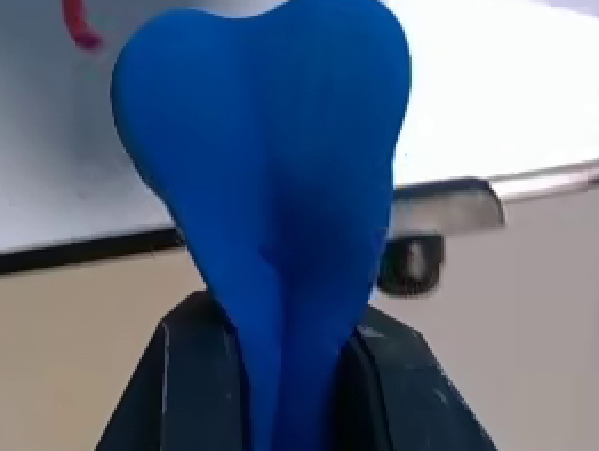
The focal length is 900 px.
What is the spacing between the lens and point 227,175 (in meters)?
0.10

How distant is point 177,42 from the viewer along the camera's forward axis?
3.88 inches

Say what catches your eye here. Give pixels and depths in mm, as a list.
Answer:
- eraser (273,209): 104 mm

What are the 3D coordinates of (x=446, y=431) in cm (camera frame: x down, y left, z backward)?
(2.1, -1.5, -9.3)

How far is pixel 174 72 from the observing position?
3.90 inches

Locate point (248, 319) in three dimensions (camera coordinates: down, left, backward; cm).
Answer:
(1.1, 0.6, -10.6)

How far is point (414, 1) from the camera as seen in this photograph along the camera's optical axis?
0.534 ft

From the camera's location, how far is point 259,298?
106 mm

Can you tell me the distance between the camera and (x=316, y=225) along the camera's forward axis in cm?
10.4

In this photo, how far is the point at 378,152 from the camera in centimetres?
10.2

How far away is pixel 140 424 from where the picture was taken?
92 millimetres

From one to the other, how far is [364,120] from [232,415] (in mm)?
36
